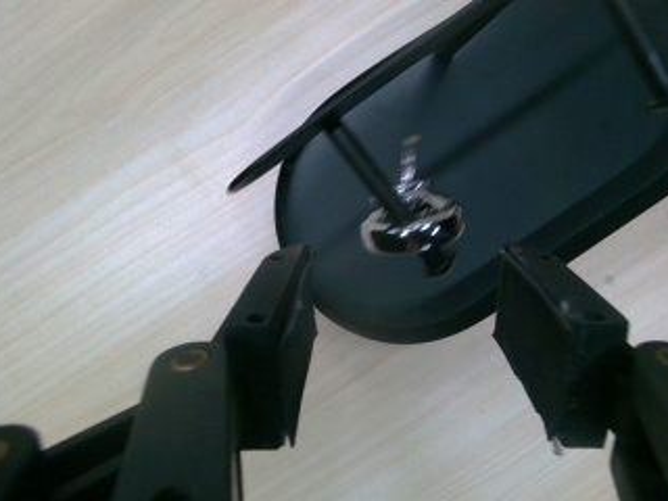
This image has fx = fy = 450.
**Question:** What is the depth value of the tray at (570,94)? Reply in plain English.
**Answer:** Relative to the camera, the tray at (570,94) sits at a depth of 0.269 meters.

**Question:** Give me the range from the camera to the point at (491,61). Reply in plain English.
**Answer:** Looking through the camera, the point at (491,61) is about 0.267 meters away.

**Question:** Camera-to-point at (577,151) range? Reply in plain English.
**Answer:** The range from the camera to the point at (577,151) is 0.274 meters.

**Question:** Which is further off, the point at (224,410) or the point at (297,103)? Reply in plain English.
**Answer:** As for the point at (224,410) and the point at (297,103), the farther away is the point at (297,103).

